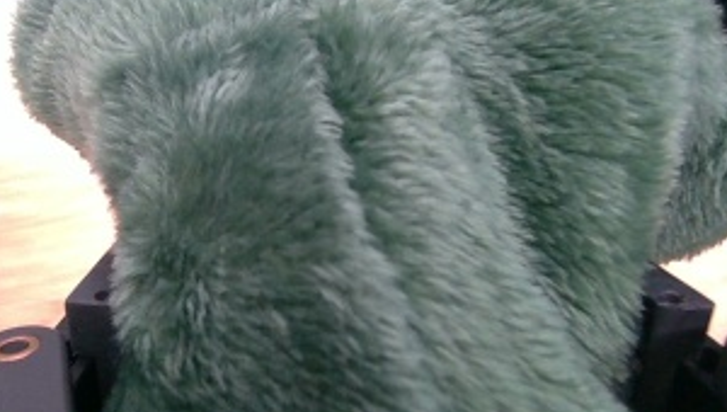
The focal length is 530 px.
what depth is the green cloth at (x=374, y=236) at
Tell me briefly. Looks like 6.4 cm.
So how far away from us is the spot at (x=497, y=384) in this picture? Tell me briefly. Roughly 6.3 cm from the viewpoint.
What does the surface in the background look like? It's a pale, brightly lit surface with a light tan, wood-like tone.
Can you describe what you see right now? I see a close-up of something soft, furry and dark green filling most of the view, with black gripper parts at the lower left and right edges.
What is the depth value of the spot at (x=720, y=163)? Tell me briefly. Roughly 8.5 cm.
